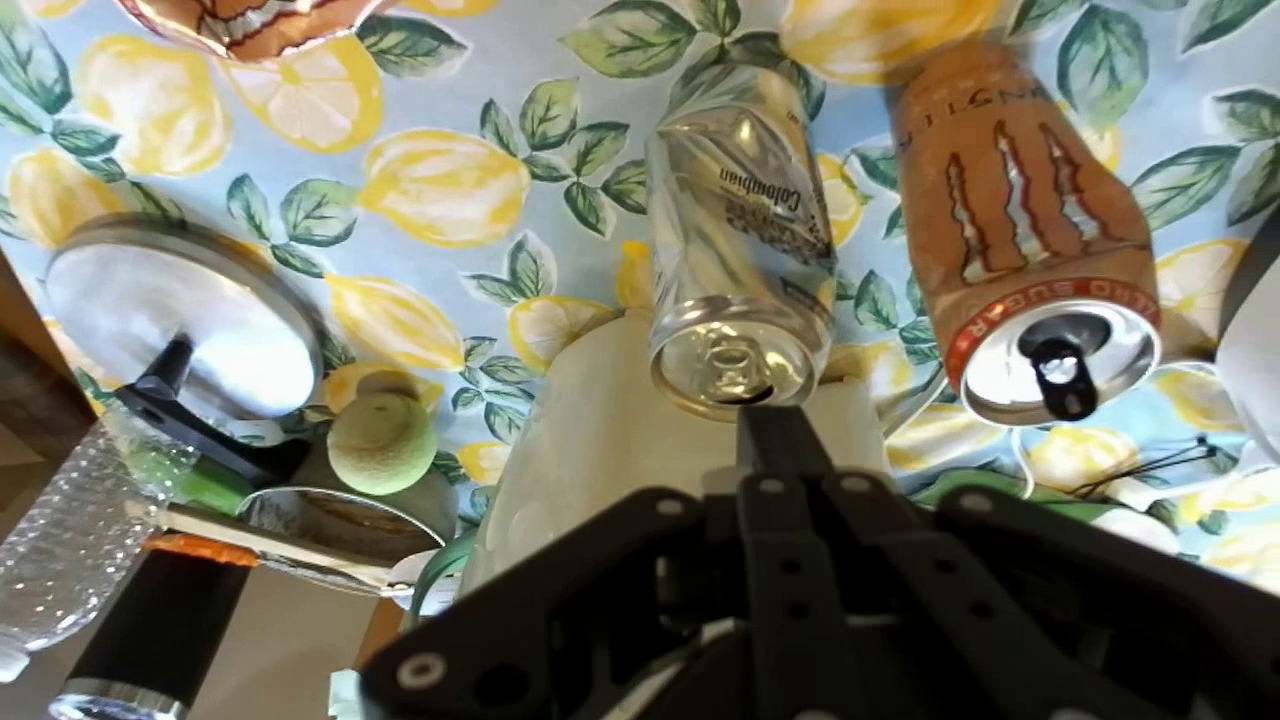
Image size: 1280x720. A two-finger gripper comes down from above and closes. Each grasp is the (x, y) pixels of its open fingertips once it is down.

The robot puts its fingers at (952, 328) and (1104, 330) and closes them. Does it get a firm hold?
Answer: No

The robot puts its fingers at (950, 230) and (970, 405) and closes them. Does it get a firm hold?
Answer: Yes

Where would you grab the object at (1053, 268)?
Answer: [[905, 355], [1202, 262]]

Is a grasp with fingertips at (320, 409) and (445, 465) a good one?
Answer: Yes

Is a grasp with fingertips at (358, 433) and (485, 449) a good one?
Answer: No

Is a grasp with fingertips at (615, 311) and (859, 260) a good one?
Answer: Yes

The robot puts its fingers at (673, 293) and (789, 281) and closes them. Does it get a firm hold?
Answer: No

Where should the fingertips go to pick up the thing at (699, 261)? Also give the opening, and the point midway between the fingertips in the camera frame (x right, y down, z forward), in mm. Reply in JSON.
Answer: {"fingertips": [[626, 319], [855, 264]], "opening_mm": 80, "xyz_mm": [30, -24, 247]}

